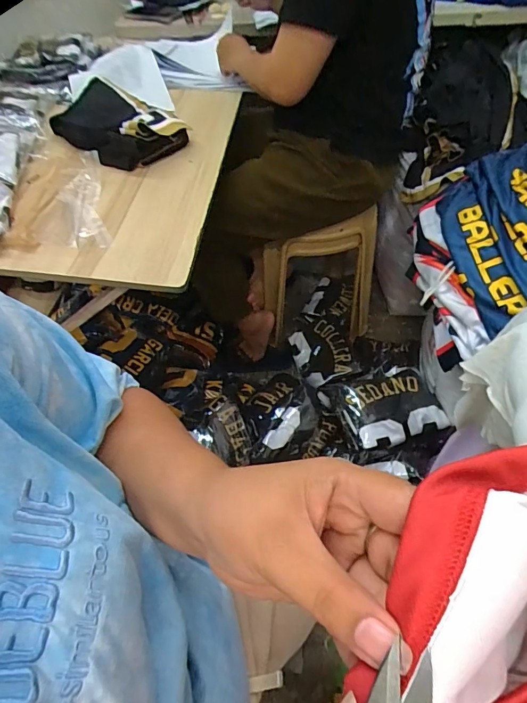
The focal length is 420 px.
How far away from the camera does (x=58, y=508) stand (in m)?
0.22

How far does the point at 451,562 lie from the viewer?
0.15 m

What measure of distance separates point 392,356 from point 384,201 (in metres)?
0.50

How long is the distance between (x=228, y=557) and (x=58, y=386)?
162 mm

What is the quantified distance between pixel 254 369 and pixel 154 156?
69.5cm

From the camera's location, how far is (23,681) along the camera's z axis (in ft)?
0.59

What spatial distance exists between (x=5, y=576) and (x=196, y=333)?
3.803 feet

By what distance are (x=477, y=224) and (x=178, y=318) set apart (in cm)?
85.3

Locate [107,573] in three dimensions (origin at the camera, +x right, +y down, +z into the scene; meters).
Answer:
(-0.081, 0.115, 0.220)

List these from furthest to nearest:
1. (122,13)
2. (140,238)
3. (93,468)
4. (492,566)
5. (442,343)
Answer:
(122,13), (442,343), (140,238), (93,468), (492,566)

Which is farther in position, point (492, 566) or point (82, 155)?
point (82, 155)

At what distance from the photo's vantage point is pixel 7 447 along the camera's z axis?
0.21m

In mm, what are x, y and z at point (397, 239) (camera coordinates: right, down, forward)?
(393, -329, 1244)

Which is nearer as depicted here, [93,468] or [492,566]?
[492,566]

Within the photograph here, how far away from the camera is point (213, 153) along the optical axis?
0.82 m

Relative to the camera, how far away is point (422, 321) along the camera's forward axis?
138.7cm

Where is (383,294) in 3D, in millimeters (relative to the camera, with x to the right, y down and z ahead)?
(410, -196, 1453)

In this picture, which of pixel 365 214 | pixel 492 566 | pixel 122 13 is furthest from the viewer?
pixel 122 13

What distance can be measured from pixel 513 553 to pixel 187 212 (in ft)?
2.24

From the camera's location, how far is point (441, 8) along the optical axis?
1.06 metres

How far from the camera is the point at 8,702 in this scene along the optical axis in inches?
6.74

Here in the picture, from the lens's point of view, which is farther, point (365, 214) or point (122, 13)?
point (122, 13)

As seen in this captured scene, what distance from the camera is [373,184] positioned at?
0.89m
